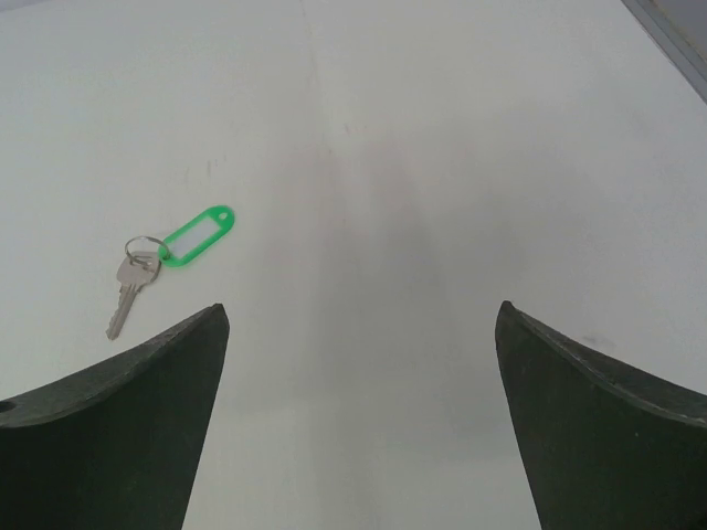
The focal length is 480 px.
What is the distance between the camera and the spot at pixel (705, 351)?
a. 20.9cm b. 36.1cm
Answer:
a
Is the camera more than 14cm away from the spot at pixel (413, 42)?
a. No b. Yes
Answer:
b
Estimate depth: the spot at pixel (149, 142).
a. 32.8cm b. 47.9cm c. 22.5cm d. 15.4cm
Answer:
a
